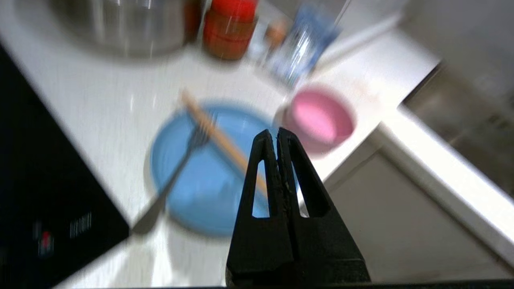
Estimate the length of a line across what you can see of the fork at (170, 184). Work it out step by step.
Actual span: about 16.2 cm
Opposite edges: (139, 235), (204, 130)
Span in pixels = sqrt((204 - 139)^2 + (235 - 130)^2) = 123 px
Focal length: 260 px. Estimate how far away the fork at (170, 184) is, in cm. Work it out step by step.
Distance from the camera = focal length * actual span / span in pixels = 260 * 16.2 / 123 = 34.2 cm
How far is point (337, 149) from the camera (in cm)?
45.6
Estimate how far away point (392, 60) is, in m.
0.700
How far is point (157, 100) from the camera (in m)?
0.407
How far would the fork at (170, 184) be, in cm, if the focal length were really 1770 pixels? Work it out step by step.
Distance from the camera = focal length * actual span / span in pixels = 1770 * 16.2 / 123 = 233.1 cm
